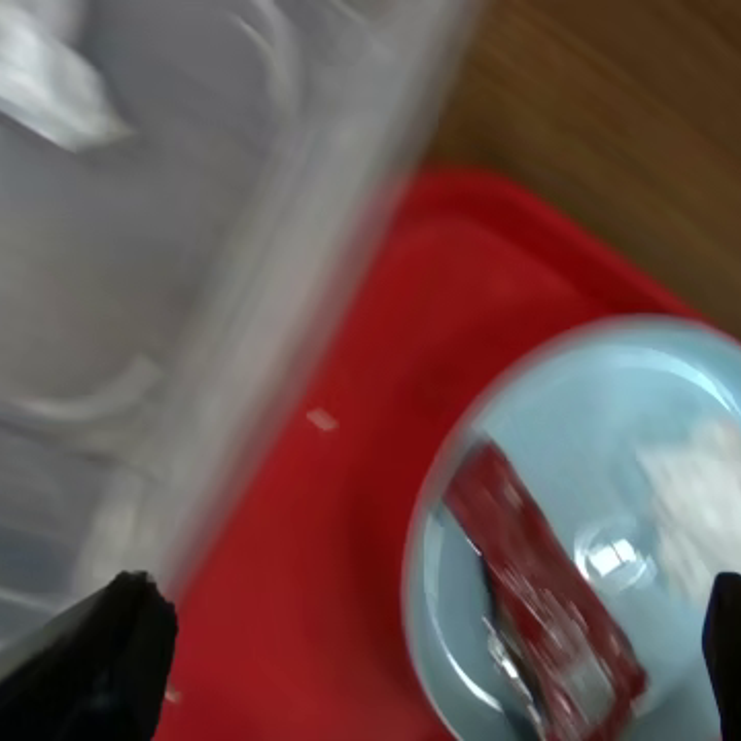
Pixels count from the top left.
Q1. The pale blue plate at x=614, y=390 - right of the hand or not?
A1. yes

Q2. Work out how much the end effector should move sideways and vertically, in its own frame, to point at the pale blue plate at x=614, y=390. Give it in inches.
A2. right by 2.8, down by 2.0

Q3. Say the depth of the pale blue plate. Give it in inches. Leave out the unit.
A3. 10.5

